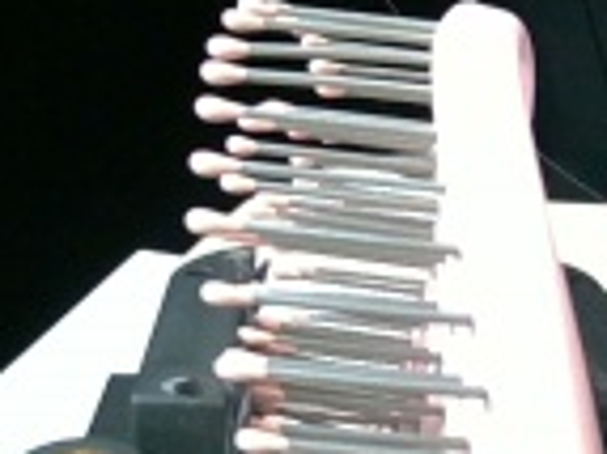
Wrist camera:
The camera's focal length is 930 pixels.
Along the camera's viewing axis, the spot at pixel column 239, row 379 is 3.2 inches out.
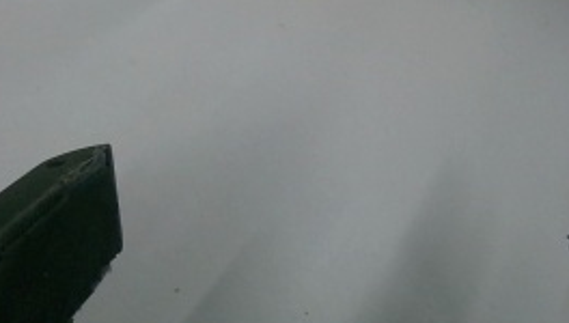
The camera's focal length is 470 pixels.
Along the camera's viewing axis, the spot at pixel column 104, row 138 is 6.1 inches out.
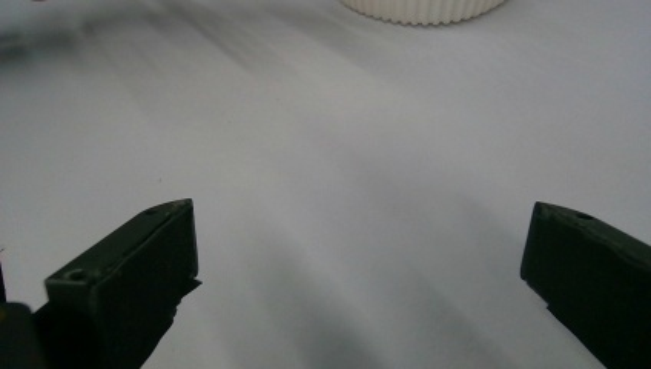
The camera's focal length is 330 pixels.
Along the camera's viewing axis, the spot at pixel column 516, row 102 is 7.1 inches out.
